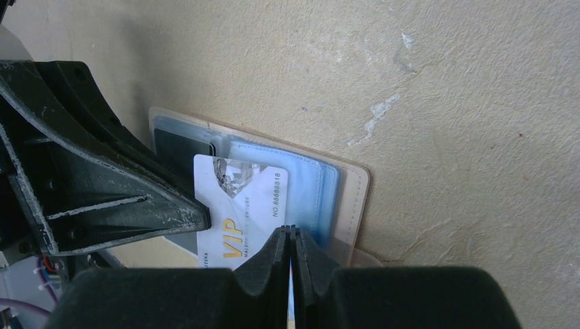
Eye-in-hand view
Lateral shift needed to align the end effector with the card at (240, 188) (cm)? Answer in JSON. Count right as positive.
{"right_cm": -3}
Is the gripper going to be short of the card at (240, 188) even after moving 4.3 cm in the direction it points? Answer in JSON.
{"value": false}
